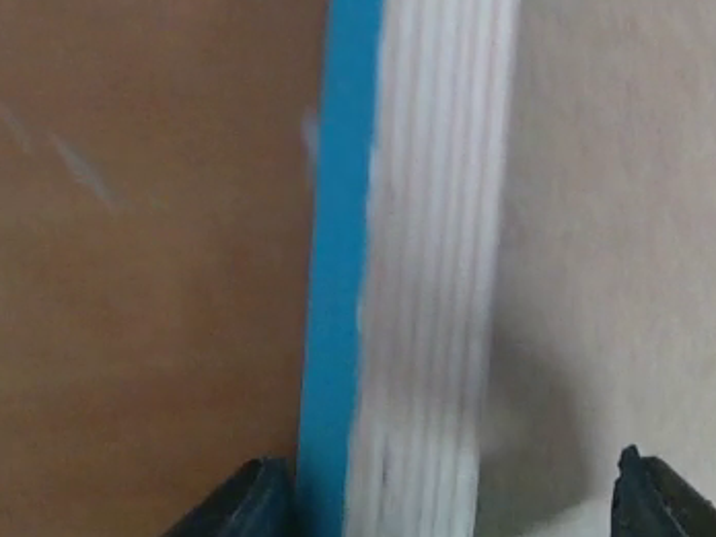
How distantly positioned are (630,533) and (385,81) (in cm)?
5.6

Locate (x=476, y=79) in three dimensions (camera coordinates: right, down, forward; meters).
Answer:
(0.012, -0.020, 0.082)

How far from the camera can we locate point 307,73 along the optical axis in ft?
0.304

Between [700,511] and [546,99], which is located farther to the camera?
[546,99]

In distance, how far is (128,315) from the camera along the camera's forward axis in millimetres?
92

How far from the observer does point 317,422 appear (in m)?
0.089

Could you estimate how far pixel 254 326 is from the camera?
0.096 meters

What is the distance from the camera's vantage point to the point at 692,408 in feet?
0.374

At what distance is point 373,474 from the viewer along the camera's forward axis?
8.3 cm

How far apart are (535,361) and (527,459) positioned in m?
0.013

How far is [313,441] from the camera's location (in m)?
0.089

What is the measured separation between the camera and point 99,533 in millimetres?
95

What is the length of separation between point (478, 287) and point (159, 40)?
0.142 feet

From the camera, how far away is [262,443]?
0.099 m

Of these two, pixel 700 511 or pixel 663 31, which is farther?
pixel 663 31

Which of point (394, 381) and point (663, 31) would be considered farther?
point (663, 31)

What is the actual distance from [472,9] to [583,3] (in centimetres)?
2.6

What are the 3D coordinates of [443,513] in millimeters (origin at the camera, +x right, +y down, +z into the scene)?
(9, 26, 88)

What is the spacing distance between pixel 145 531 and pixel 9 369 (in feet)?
0.079

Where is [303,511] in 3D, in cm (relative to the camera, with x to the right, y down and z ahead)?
(-0.6, 2.6, 9.1)

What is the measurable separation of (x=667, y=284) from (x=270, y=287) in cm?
5.5
